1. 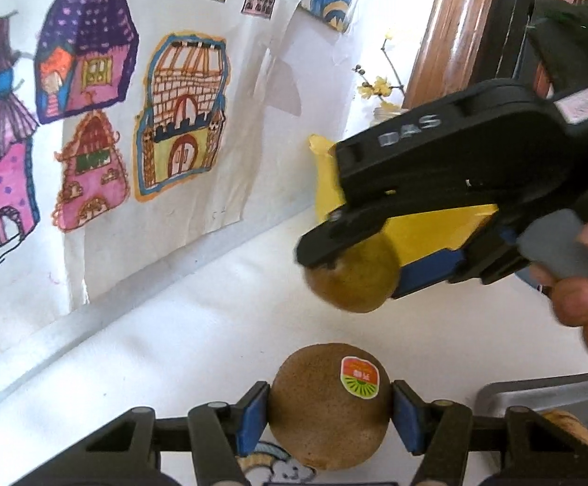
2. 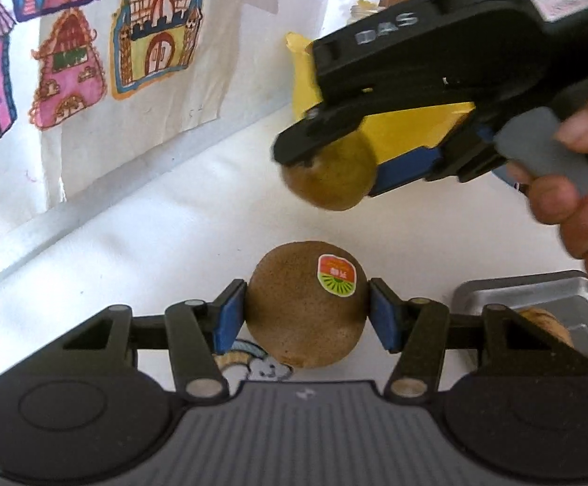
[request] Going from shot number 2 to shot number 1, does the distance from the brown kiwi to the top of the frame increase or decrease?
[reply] increase
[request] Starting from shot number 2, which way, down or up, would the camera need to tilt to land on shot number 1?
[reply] up
